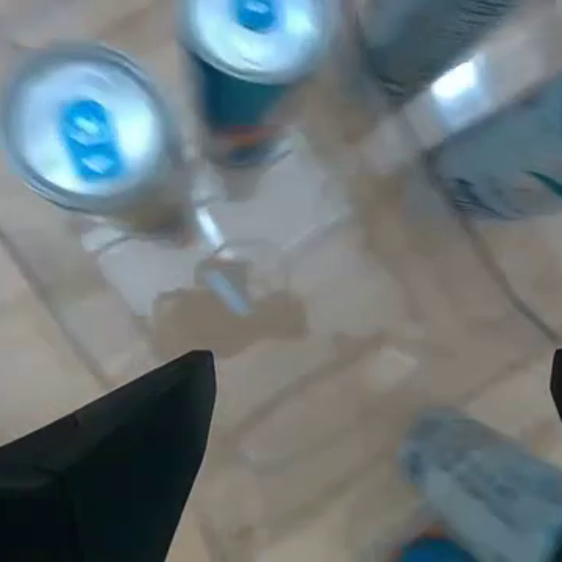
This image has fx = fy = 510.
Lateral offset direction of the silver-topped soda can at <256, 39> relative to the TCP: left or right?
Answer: left
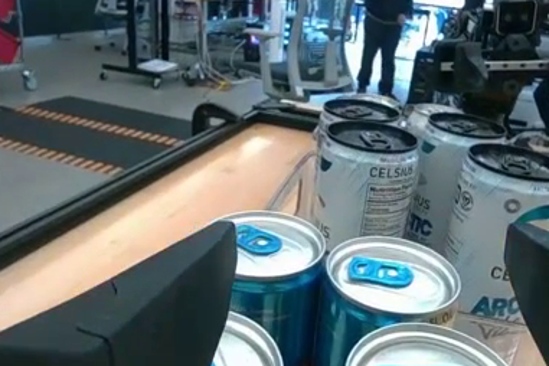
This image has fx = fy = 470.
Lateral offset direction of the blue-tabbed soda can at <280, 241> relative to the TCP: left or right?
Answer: left
